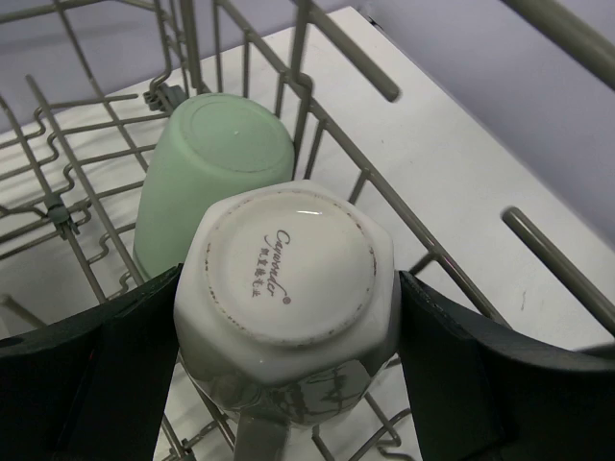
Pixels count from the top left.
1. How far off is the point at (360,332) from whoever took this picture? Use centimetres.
10.3 cm
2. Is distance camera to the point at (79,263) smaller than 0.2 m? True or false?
False
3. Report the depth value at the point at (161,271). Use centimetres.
18.1 cm
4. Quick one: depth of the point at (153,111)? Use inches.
12.4 in
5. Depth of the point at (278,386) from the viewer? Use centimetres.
9.8 cm
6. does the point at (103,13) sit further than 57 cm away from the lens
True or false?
False
